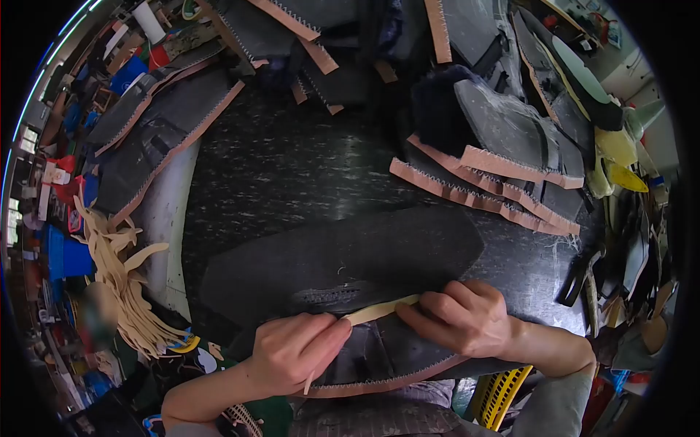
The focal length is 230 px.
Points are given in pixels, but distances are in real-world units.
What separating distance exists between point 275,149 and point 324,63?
4.75 inches

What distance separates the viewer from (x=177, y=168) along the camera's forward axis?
27.5 centimetres

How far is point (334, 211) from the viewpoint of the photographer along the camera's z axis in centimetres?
24.3

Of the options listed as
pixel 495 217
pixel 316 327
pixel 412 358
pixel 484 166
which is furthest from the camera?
pixel 495 217

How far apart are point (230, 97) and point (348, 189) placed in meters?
0.229

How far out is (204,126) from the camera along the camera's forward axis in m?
0.260

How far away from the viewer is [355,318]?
22.2 cm

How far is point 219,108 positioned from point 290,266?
0.832 feet

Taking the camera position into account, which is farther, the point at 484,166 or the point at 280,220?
the point at 280,220

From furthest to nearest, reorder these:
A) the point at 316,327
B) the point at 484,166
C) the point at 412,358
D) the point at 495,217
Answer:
the point at 495,217, the point at 412,358, the point at 316,327, the point at 484,166

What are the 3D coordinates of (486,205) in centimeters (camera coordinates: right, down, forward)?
(16.0, -2.1, 21.5)

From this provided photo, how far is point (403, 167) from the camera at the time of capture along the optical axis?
227 mm

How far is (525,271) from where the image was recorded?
22.3 cm

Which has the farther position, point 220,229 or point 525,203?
point 220,229

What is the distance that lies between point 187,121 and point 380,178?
0.952 ft

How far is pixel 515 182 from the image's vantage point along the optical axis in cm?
18.9

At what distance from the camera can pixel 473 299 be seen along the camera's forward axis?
16.9 centimetres

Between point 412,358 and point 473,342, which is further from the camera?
point 412,358

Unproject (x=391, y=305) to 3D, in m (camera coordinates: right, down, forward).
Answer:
(0.050, 0.085, 0.222)

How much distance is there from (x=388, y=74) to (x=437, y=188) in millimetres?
141

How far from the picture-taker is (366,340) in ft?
0.748

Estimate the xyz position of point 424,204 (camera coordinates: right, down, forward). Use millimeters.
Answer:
(90, -22, 239)

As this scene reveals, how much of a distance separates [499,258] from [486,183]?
9.8cm
